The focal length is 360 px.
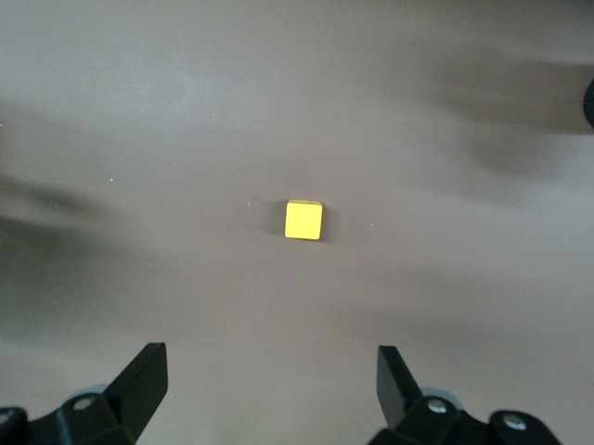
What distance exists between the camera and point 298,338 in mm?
592

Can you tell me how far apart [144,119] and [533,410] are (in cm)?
78.7

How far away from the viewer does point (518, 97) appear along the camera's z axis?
516 millimetres

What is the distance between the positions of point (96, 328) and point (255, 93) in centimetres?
47.2

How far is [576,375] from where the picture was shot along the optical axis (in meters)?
0.58

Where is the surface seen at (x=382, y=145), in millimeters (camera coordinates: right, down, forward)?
(124, -118, 535)

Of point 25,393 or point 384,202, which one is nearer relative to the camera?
point 384,202

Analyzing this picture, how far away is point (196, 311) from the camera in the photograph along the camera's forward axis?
592 mm

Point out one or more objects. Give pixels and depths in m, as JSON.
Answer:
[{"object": "small yellow block", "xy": [303, 220], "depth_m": 0.511}]

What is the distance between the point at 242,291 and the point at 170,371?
0.641ft

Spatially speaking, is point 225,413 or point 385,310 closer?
point 385,310

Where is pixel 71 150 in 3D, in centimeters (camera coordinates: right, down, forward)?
(-35.5, -11.5, 55.6)

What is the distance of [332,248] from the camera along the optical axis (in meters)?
0.56

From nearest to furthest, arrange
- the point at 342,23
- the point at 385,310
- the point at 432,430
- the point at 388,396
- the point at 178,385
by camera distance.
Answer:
the point at 432,430
the point at 388,396
the point at 342,23
the point at 385,310
the point at 178,385

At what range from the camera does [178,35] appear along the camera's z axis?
1.713ft

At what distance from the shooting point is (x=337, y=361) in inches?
23.46

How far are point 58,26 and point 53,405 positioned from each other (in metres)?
0.63

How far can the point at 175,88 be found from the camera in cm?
53.4
